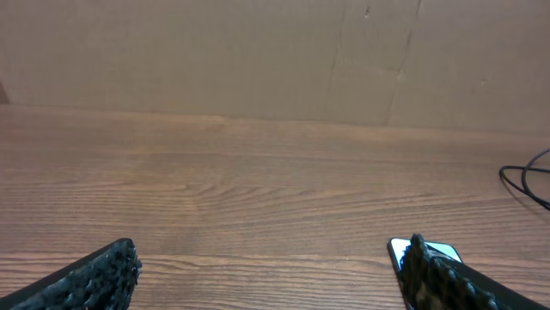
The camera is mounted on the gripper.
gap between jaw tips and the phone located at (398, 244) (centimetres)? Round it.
27 cm in a straight line.
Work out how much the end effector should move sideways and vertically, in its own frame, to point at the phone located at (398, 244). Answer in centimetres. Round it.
Move 14 cm to the right and 16 cm down.
